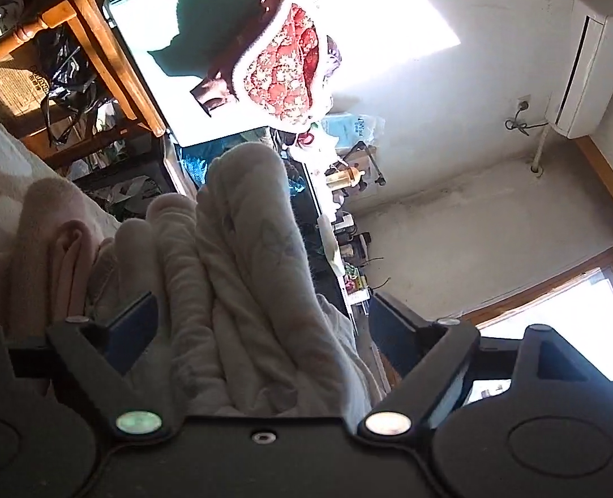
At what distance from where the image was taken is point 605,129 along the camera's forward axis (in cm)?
195.8

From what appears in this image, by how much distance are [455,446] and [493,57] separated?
6.431ft

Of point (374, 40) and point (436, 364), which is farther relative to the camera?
point (374, 40)

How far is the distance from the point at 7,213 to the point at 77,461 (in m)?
0.253

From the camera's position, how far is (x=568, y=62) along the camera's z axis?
64.98 inches

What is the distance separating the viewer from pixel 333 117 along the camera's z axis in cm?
158.5

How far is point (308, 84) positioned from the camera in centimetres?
87.0

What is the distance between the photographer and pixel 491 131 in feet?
6.739

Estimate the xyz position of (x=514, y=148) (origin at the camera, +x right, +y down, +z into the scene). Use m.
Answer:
(1.251, -0.558, 2.241)

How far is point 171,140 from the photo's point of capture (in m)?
0.974

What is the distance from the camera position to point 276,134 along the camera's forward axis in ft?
3.633

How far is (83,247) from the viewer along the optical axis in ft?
0.713

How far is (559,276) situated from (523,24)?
4.271 feet

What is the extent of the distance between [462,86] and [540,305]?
1.223 m

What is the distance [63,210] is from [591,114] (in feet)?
8.103

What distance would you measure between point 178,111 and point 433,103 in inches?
50.93

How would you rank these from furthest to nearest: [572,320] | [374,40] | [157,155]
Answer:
[572,320] > [374,40] > [157,155]

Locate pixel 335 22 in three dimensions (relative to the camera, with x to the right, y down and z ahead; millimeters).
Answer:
(116, -773, 1306)

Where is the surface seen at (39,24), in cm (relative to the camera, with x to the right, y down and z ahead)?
(-53.2, -44.3, 63.1)

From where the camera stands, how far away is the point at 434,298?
2.107 metres

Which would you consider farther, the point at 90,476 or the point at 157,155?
the point at 157,155

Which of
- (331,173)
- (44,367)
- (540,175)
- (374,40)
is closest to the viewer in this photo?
(44,367)

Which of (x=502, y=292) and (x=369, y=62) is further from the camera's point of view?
(x=502, y=292)
